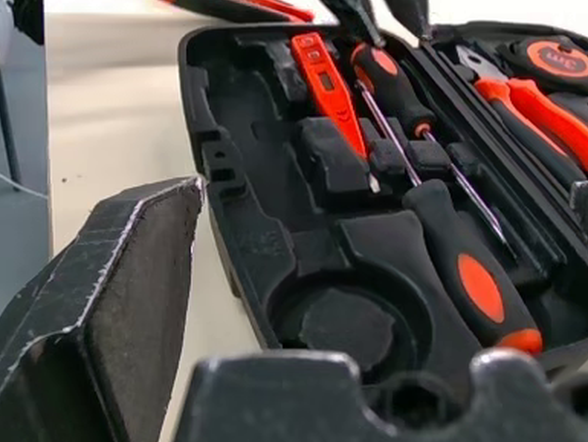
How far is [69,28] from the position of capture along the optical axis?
0.369 m

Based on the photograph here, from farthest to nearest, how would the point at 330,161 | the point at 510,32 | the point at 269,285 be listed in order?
the point at 510,32
the point at 330,161
the point at 269,285

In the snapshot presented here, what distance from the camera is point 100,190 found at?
270mm

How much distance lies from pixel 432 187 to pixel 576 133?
0.110m

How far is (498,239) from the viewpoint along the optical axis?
25.6cm

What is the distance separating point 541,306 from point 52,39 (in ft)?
0.992

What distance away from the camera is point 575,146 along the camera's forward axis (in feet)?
1.010

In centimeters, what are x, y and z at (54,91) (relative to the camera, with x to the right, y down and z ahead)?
(-12.3, -6.8, 32.1)

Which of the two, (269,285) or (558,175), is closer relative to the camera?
(269,285)

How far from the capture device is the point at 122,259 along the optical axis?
7.0 centimetres

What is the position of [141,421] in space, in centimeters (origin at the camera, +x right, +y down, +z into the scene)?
(-1.7, 2.3, 7.2)

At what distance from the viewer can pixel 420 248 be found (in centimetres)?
23.6

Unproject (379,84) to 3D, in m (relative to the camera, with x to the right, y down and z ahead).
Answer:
(0.048, -0.075, 0.327)

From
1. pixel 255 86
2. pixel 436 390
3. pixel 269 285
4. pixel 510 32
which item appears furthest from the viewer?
pixel 510 32

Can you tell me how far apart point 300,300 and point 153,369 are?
145mm

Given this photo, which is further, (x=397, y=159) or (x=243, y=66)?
(x=243, y=66)

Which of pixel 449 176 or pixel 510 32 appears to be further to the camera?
pixel 510 32

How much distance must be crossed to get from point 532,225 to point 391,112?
0.098 metres

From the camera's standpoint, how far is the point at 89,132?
0.300 meters

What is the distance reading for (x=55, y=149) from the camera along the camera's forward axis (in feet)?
0.942

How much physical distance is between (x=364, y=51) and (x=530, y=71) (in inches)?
4.17

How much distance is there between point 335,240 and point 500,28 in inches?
9.38

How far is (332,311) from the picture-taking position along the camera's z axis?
0.218 meters
